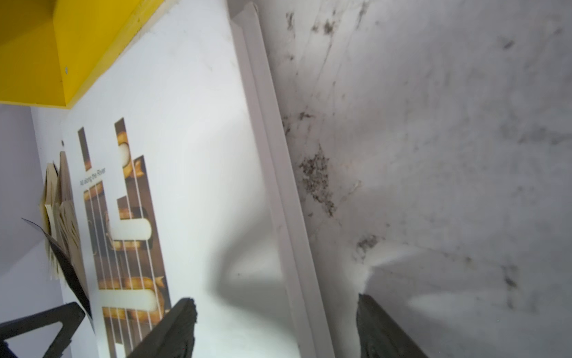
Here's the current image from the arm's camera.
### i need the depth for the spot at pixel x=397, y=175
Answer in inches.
Around 4in.

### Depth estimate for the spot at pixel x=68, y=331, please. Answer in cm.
Maybe 18cm.

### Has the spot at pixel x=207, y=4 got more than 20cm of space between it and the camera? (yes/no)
no

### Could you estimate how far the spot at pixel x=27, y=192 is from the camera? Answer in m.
Approximately 0.56m.

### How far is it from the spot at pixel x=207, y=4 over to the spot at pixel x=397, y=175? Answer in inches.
The distance is about 4in.

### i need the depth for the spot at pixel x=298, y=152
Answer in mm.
Maybe 113mm.

